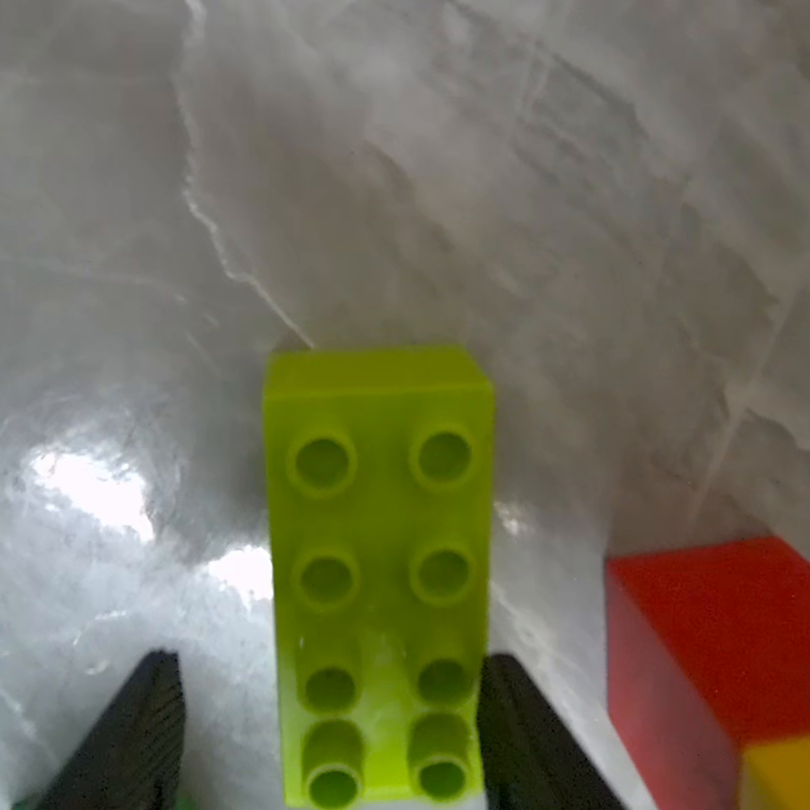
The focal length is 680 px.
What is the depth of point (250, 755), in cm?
12.6
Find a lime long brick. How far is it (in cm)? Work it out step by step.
Pixel: (375, 419)
Endpoints: (274, 584), (487, 575)
Span in the image = sqrt((487 - 274)^2 + (584 - 575)^2) = 213 px
True span: about 2.9 cm
Distance from the camera = focal length * true span / span in the image = 680 * 2.9 / 213 = 9.3 cm
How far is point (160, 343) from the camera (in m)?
0.11
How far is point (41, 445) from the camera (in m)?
0.11
